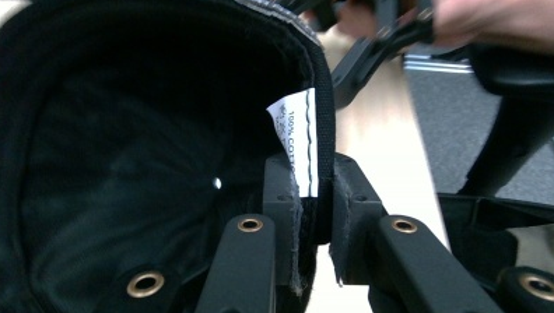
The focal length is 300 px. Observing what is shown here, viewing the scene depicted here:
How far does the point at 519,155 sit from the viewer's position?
373 mm

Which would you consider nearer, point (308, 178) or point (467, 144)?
point (308, 178)

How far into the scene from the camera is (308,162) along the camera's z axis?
0.091 meters

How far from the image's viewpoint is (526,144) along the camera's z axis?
0.356 metres

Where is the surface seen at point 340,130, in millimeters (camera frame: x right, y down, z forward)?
(54, -22, 257)

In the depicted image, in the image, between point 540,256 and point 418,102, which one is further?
point 418,102

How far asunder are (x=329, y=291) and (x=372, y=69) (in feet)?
0.452

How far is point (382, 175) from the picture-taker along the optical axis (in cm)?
23.5

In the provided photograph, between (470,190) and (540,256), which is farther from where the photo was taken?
(470,190)

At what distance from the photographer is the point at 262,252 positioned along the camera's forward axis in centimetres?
6.1

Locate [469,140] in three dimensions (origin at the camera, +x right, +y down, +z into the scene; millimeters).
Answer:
(692, -58, 1076)

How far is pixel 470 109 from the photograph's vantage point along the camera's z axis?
3.812 feet

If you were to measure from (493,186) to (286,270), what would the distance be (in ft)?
1.539

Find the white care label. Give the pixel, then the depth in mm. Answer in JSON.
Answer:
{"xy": [297, 140], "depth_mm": 92}

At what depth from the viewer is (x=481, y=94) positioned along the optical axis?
1214 millimetres

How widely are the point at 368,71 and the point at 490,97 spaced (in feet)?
4.344

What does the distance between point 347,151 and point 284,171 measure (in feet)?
0.530

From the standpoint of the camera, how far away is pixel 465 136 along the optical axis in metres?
1.086
